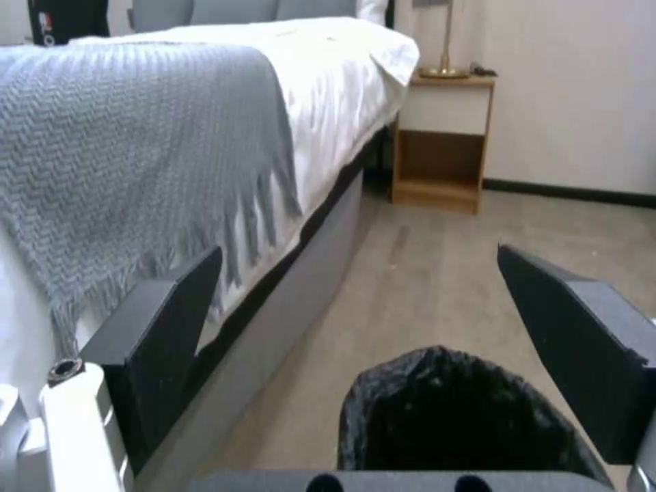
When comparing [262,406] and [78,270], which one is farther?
[262,406]

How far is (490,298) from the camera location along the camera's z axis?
103.9 centimetres

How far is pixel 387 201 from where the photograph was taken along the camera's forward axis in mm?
1659

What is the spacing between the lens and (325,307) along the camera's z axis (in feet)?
3.304

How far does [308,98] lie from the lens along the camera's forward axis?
0.675m

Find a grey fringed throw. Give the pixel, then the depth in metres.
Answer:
(123, 150), 0.313 metres

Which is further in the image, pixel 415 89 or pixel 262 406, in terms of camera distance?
pixel 415 89

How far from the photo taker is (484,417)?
1.385 feet

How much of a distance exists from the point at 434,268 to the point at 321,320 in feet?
1.505

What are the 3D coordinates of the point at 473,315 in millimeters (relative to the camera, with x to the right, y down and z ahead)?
(421, 147, 975)

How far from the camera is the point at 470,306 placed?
1.009m

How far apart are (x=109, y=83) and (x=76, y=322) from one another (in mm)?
169

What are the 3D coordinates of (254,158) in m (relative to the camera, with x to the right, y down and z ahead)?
(-0.111, -0.100, 0.493)

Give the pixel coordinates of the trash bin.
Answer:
(450, 424)

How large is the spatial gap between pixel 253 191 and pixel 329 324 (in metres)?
0.530

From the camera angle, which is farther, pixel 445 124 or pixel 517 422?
pixel 445 124

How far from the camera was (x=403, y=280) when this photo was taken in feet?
3.672

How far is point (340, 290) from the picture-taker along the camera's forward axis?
1.081 meters

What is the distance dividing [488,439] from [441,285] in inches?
27.38
